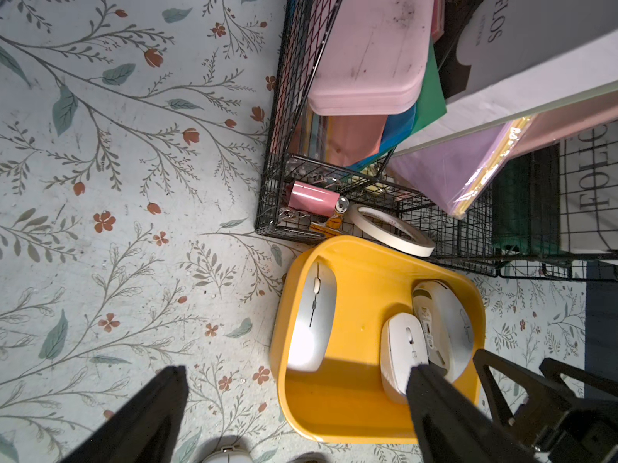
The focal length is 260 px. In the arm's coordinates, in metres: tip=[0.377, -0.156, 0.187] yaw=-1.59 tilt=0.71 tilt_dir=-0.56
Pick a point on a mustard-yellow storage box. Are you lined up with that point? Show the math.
Mustard-yellow storage box: pixel (336, 406)
Spot straight below the gripper: (222, 307)
Error right in the picture ~ 0.109 m
Error up in the picture ~ -0.093 m
Picture right, in the arm's axes = (cos(yaw), sin(yaw)) = (cos(-1.59), sin(-1.59)) = (-0.019, -1.000)
Picture up, in the arm's axes = (-sin(yaw), cos(yaw)) = (1.000, -0.019)
Move = error right * picture right + error up * picture up = 0.109 * (-0.019, -1.000) + (-0.093) * (1.000, -0.019) = (-0.095, -0.107) m
Goal = tip + move = (0.377, -0.156) + (-0.095, -0.107) = (0.282, -0.263) m
Length of the move = sqrt((-0.095)**2 + (-0.107)**2) = 0.143 m
Lined up (within 0.02 m)? 0.143 >= 0.02, so no
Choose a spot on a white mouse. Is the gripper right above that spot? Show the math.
White mouse: pixel (313, 326)
Spot straight below the gripper: (222, 307)
Error right in the picture ~ 0.081 m
Error up in the picture ~ -0.018 m
Picture right, in the arm's axes = (cos(yaw), sin(yaw)) = (cos(-1.59), sin(-1.59)) = (-0.019, -1.000)
Picture up, in the arm's axes = (-sin(yaw), cos(yaw)) = (1.000, -0.019)
Move = error right * picture right + error up * picture up = 0.081 * (-0.019, -1.000) + (-0.018) * (1.000, -0.019) = (-0.020, -0.081) m
Goal = tip + move = (0.377, -0.156) + (-0.020, -0.081) = (0.357, -0.237) m
Length of the move = sqrt((-0.020)**2 + (-0.081)**2) = 0.083 m
Lined up (within 0.02 m)? 0.083 >= 0.02, so no
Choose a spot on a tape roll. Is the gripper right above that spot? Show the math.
Tape roll: pixel (421, 246)
Spot straight below the gripper: (222, 307)
Error right in the picture ~ 0.167 m
Error up in the picture ~ 0.053 m
Picture right, in the arm's axes = (cos(yaw), sin(yaw)) = (cos(-1.59), sin(-1.59)) = (-0.019, -1.000)
Picture up, in the arm's axes = (-sin(yaw), cos(yaw)) = (1.000, -0.019)
Move = error right * picture right + error up * picture up = 0.167 * (-0.019, -1.000) + 0.053 * (1.000, -0.019) = (0.050, -0.168) m
Goal = tip + move = (0.377, -0.156) + (0.050, -0.168) = (0.427, -0.324) m
Length of the move = sqrt(0.050**2 + (-0.168)**2) = 0.175 m
Lined up (within 0.02 m)? 0.175 >= 0.02, so no
